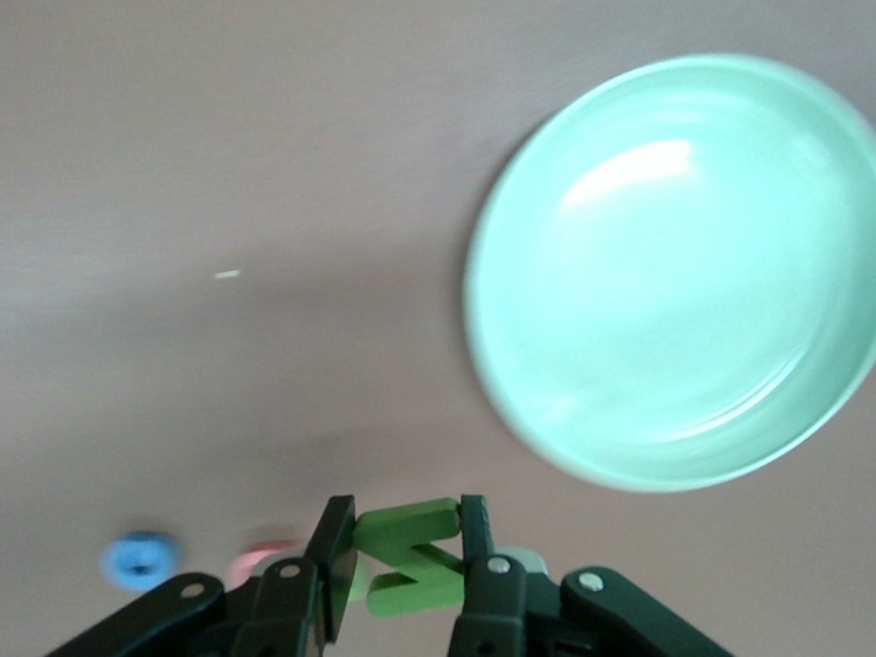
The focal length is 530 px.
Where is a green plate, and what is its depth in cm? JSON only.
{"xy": [671, 277], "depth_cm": 26.2}
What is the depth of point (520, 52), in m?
0.240
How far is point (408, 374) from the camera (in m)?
0.271
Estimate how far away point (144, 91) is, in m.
0.238
